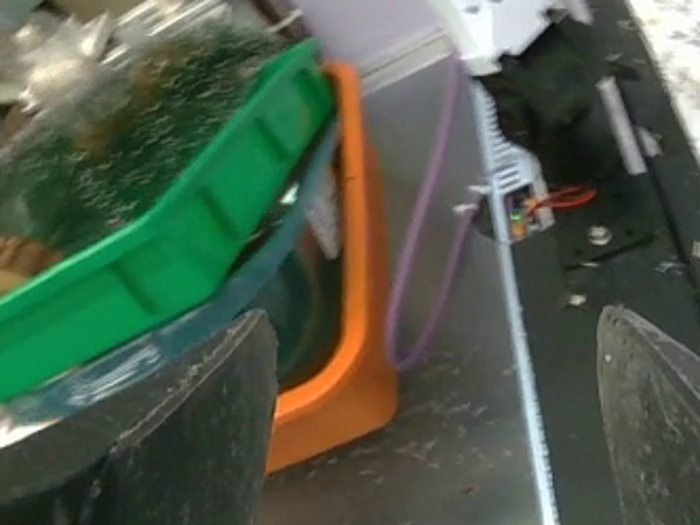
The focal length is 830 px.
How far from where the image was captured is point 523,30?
0.547 meters

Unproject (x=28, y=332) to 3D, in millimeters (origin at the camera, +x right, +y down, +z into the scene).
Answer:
(-188, 40, 513)

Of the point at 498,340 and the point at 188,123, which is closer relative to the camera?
the point at 498,340

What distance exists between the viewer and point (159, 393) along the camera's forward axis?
104mm

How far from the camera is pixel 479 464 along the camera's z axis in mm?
559

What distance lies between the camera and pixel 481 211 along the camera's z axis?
2.315ft

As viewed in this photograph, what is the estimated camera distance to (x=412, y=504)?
57.3cm

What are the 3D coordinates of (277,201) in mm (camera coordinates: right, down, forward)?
(-49, -42, 575)

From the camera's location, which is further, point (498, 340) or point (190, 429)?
point (498, 340)

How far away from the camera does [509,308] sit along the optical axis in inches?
24.58

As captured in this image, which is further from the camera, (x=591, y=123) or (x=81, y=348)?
(x=591, y=123)

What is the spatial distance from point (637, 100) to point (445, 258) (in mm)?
213

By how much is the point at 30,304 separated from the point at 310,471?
0.251 meters

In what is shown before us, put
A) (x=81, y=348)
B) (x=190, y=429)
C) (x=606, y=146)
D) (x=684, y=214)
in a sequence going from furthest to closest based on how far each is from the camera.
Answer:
(x=606, y=146)
(x=684, y=214)
(x=81, y=348)
(x=190, y=429)

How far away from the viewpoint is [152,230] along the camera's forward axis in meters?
0.464

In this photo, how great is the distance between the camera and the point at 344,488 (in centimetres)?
61.6

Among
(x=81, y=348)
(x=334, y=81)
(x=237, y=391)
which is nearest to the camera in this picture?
(x=237, y=391)

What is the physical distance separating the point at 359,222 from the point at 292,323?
10.6cm

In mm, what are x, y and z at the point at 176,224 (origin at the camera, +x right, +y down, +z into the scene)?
(-97, -22, 478)

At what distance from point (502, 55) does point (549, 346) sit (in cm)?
20.7

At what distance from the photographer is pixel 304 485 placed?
639 millimetres

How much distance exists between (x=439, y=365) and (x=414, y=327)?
47 mm

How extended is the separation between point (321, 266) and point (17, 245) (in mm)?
202
